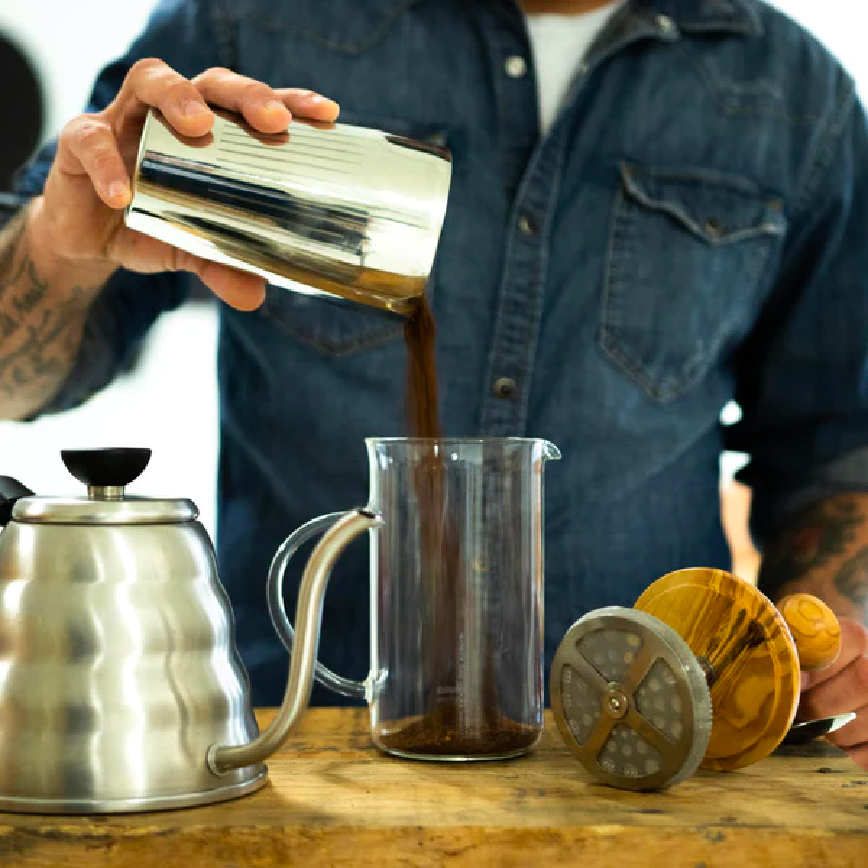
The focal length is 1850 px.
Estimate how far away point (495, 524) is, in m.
0.97
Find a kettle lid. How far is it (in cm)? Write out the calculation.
Pixel: (104, 494)
Endpoints: (15, 504), (191, 501)
Size in the image = sqrt((191 - 15)^2 + (504 - 501)^2) = 176 px
Actual size: about 8.6 cm
Distance from the camera = focal length * actual size / size in the image = 1850 * 8.6 / 176 = 90.4 cm
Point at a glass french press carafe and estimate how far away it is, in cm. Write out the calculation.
Pixel: (446, 595)
Endpoints: (446, 439), (446, 757)
Size in the image = 757 - 439 = 318 px
Actual size: about 16.7 cm
Distance from the camera = focal length * actual size / size in the image = 1850 * 16.7 / 318 = 97.2 cm
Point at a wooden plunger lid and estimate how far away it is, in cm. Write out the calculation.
Pixel: (734, 658)
Endpoints: (695, 569), (771, 751)
Size in the image = sqrt((771 - 695)^2 + (751 - 569)^2) = 197 px
Actual size: about 10.1 cm
Distance from the camera = focal length * actual size / size in the image = 1850 * 10.1 / 197 = 94.8 cm
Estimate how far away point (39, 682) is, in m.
0.87
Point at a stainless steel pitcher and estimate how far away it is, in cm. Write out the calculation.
Pixel: (297, 206)
Endpoints: (135, 177), (439, 229)
Size in the image = sqrt((439 - 135)^2 + (229 - 177)^2) = 308 px
Actual size: about 16.6 cm
Distance from the camera = focal length * actual size / size in the image = 1850 * 16.6 / 308 = 99.7 cm
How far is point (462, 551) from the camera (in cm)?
97.2
